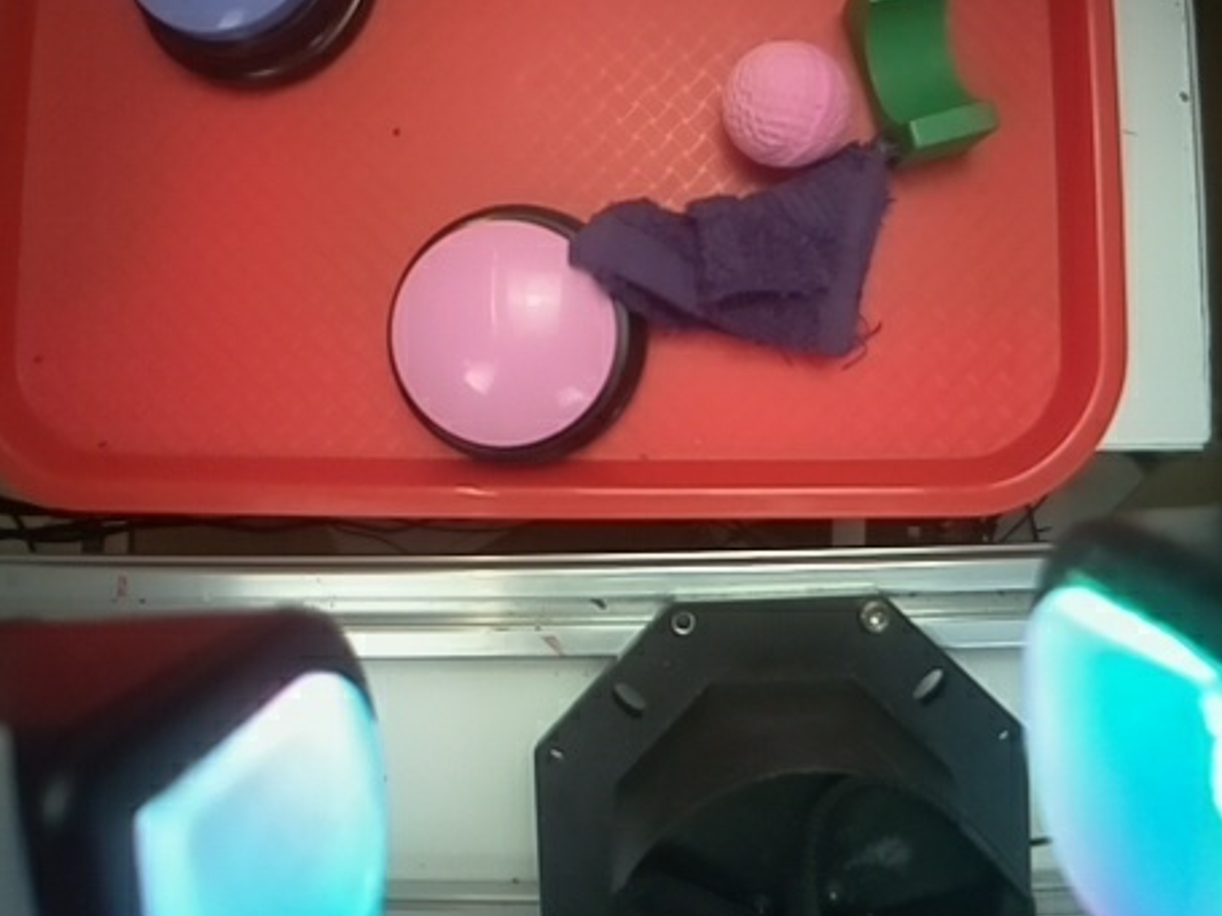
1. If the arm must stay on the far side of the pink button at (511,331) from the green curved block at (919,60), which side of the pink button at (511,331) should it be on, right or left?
Left.
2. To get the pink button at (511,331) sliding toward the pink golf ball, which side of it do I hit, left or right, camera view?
Left.
